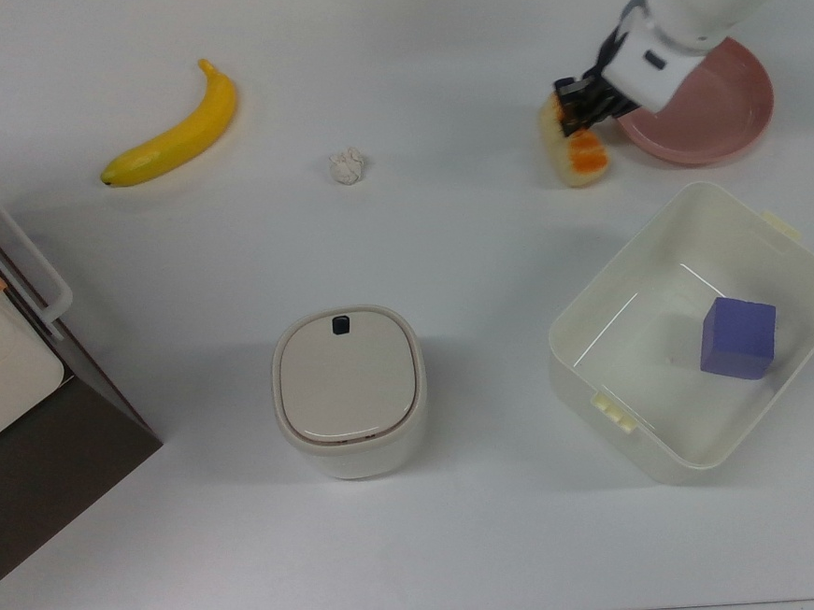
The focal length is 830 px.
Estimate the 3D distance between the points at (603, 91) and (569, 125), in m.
0.086
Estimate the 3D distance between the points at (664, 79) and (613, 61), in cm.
4.9
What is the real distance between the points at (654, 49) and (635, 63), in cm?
2.3
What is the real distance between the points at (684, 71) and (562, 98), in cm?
14.4
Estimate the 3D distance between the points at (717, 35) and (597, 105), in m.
0.168
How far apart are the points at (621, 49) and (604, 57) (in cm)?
8.4
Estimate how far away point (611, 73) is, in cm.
74.4
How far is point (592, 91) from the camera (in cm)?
84.9
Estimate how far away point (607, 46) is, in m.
0.812
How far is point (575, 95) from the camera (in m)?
0.861
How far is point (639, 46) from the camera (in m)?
0.741
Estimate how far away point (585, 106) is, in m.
0.892
